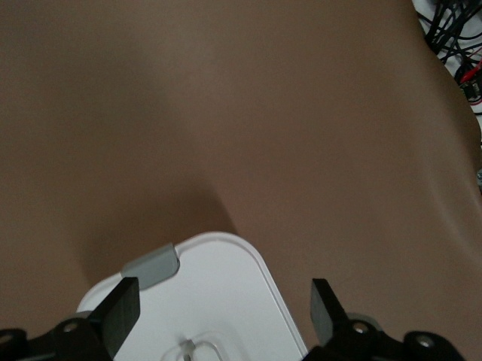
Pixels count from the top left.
forward gap from fingertips along the gripper's axis to the lid at (x=220, y=308): 17 cm
the grey clip at (x=158, y=266) separation from fingertips: 19 cm
TCP vertical move in camera frame for the lid at (x=220, y=308): down
the lid at (x=220, y=308) left/right of gripper: left
